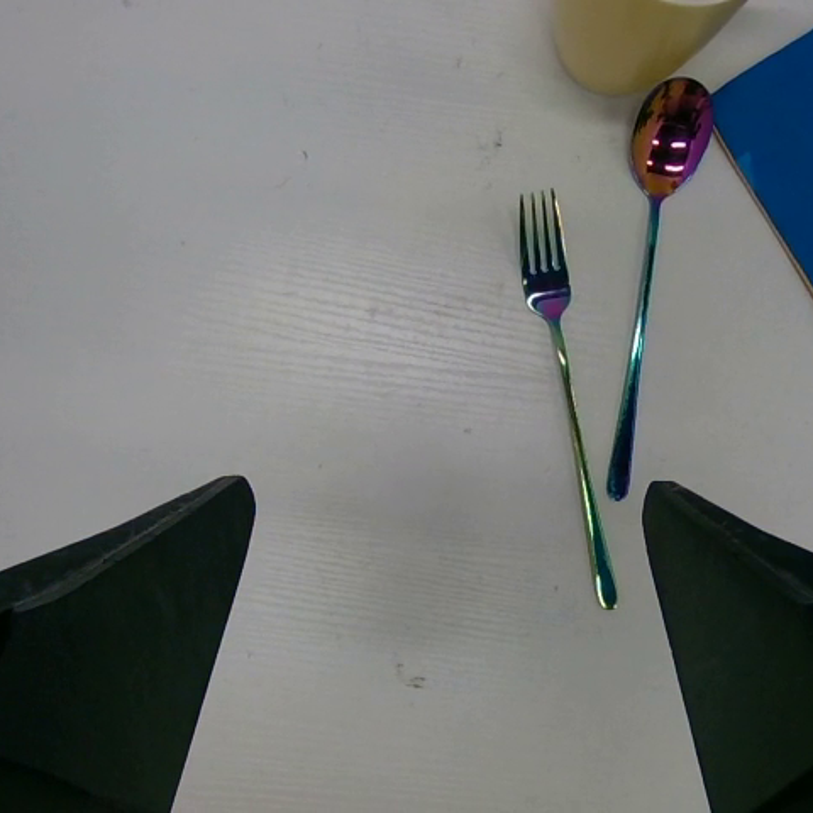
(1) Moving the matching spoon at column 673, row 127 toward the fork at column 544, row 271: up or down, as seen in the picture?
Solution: down
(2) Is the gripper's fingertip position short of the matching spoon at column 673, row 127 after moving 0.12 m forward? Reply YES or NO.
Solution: YES
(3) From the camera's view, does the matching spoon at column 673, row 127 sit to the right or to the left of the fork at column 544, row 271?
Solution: right
